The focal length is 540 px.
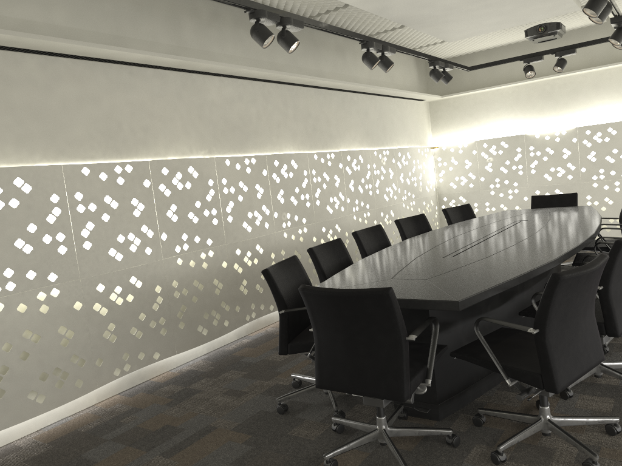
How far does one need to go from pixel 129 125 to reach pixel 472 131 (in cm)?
500

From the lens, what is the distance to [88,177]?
3146 millimetres

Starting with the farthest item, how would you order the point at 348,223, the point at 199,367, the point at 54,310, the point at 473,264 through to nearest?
the point at 348,223
the point at 199,367
the point at 54,310
the point at 473,264

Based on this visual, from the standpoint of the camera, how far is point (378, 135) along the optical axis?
6187 millimetres

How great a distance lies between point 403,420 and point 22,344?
1975 mm

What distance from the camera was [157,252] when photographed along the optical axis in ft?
11.5

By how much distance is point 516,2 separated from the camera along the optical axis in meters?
3.48

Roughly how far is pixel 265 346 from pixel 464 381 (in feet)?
5.56

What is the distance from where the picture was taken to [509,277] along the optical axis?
233 centimetres

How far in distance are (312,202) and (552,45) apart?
12.4 ft

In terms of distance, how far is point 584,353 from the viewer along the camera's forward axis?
207cm

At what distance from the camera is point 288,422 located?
2650 millimetres

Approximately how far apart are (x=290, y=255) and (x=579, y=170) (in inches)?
152

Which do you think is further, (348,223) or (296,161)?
(348,223)

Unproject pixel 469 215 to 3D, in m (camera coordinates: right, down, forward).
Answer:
(1.53, -0.17, 5.18)

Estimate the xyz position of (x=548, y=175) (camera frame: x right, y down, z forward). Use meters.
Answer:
(2.88, -0.71, 6.55)

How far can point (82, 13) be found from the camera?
3.20 metres

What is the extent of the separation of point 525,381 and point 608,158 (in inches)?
206

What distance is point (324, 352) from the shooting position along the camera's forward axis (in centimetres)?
221

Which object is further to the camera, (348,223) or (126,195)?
(348,223)

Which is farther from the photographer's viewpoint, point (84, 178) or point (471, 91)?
point (471, 91)

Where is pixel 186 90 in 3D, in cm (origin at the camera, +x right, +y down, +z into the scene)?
(-89, -102, 385)

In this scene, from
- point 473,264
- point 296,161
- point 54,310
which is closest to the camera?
point 473,264
